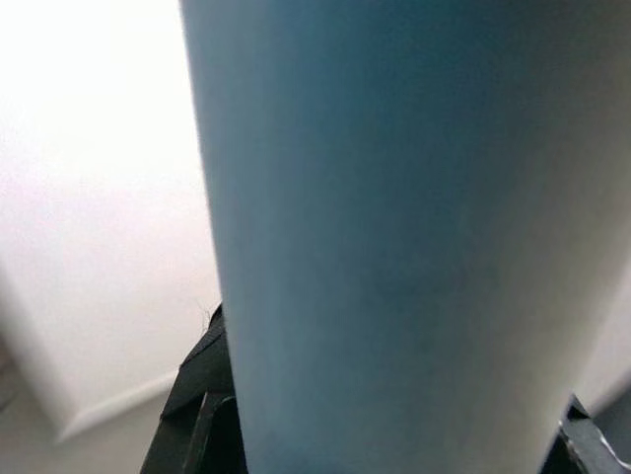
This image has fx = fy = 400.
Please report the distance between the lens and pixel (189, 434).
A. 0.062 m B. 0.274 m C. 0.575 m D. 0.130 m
A.
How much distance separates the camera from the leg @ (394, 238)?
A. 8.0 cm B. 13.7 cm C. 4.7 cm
C.
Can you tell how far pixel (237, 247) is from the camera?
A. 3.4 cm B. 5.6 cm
B.
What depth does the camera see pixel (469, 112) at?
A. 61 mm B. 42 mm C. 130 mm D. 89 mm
B.
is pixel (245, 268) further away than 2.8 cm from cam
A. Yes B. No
A.
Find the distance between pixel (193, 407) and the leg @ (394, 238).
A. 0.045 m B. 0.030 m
A.
